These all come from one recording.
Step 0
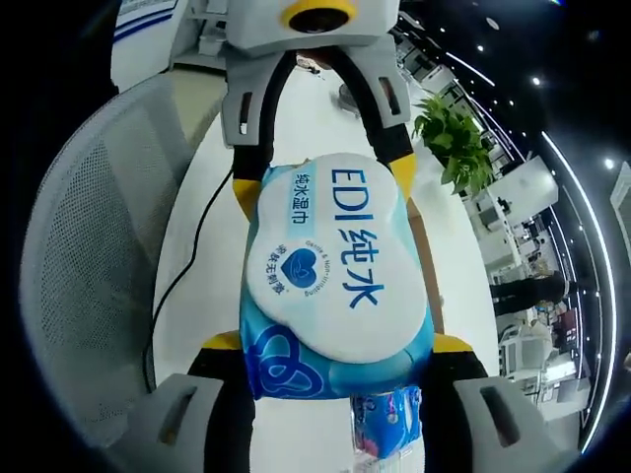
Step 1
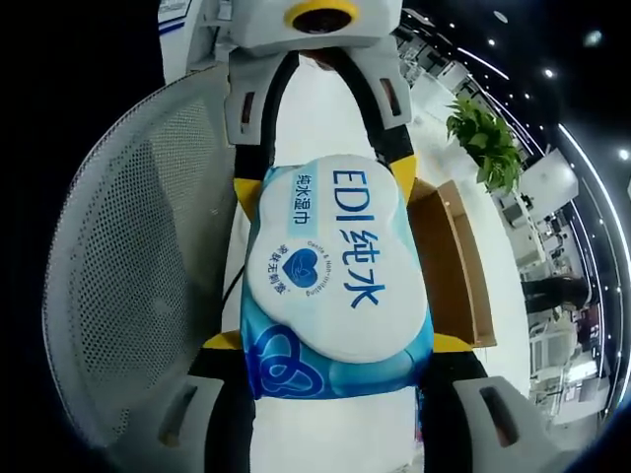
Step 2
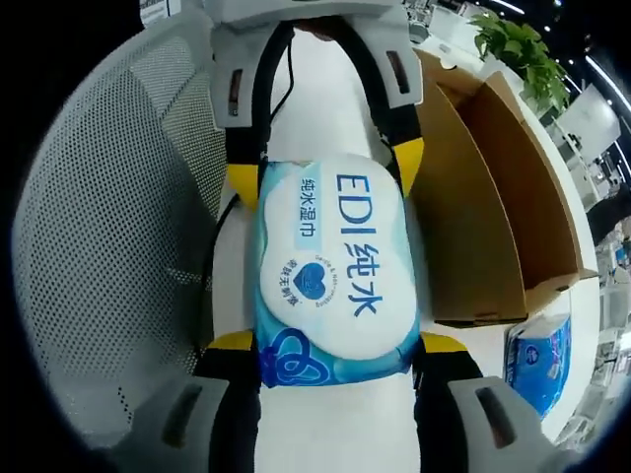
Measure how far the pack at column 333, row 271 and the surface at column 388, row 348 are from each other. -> approximately 4.4 cm
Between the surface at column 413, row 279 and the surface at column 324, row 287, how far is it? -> approximately 4.5 cm
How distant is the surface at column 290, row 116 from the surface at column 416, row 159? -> approximately 15.5 cm
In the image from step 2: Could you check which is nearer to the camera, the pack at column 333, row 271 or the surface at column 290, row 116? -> the pack at column 333, row 271
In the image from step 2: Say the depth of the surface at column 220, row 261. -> approximately 14.3 cm
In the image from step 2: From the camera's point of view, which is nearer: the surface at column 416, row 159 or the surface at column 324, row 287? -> the surface at column 324, row 287
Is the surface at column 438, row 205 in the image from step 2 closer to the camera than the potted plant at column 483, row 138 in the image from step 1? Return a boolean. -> true
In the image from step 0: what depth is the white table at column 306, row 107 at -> approximately 51.6 cm
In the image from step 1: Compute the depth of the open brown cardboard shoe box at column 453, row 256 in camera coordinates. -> approximately 29.6 cm
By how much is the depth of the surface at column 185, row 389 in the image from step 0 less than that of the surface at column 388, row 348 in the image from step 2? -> 4.2 cm
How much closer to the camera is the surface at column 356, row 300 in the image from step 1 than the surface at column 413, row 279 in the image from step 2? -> 2.6 cm
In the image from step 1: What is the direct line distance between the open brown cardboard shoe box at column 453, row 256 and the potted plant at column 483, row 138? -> approximately 44.3 cm
